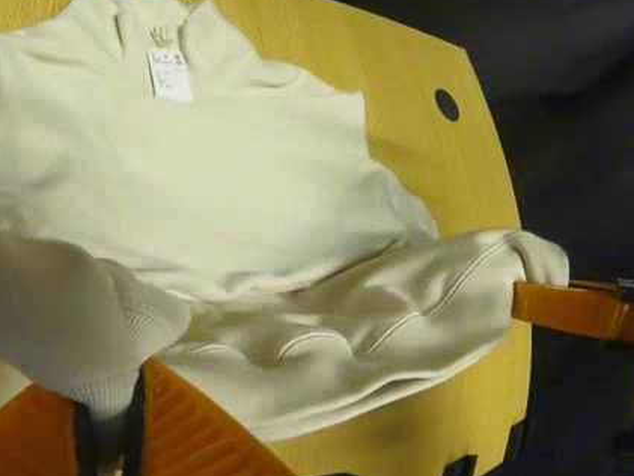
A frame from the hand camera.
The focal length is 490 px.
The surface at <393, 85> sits 20.9 inches from the camera.
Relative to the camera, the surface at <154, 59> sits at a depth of 13.5 inches.
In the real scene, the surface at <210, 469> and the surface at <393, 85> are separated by 20.3 inches, point to point.
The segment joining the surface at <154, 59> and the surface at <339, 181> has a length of 7.9 inches.
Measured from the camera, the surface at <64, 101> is 11.5 inches away.
